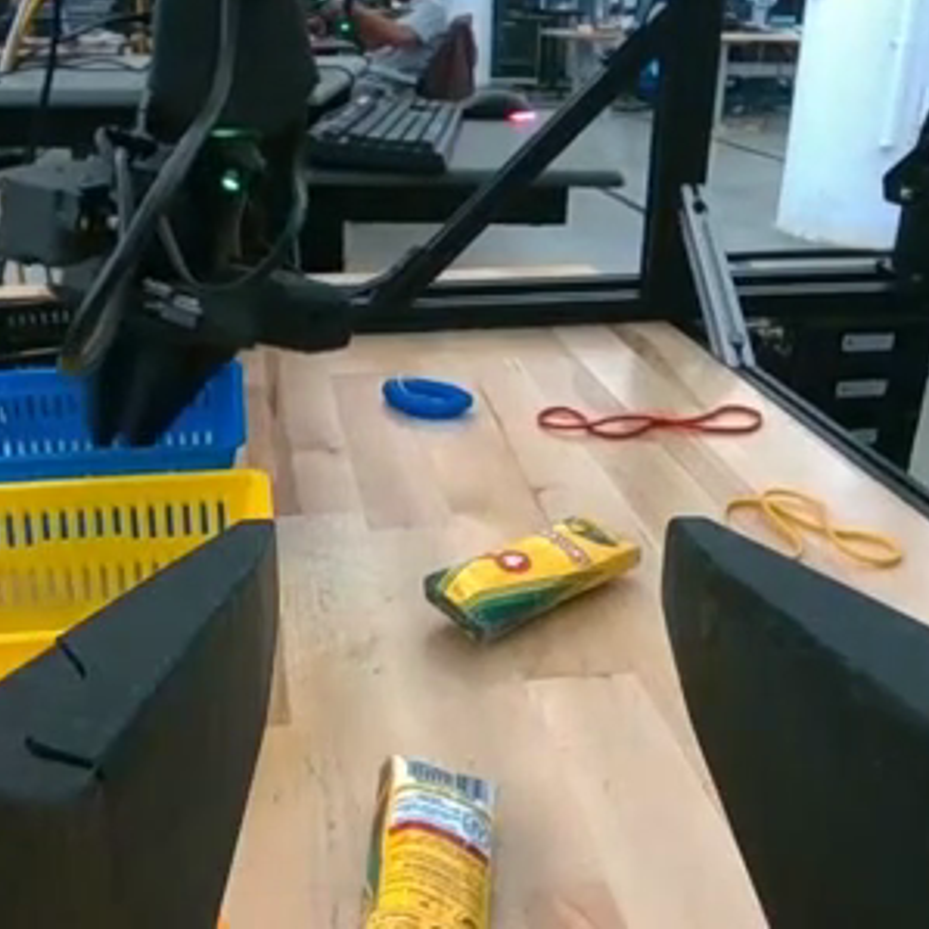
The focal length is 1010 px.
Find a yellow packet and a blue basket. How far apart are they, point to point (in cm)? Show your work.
Yellow packet: at (436, 803), depth ≈ 28.7 cm
Blue basket: at (1, 427), depth ≈ 52.9 cm
Gap across the image ≈ 23.8 cm
Depth gap = 52.9 - 28.7 = 24.2 cm
Straight-line distance = √(gap across the image² + depth gap²) = √(23.8² + 24.2²) = 33.9 cm
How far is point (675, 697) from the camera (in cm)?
36.5
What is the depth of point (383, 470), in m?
0.545
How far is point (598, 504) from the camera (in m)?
0.509
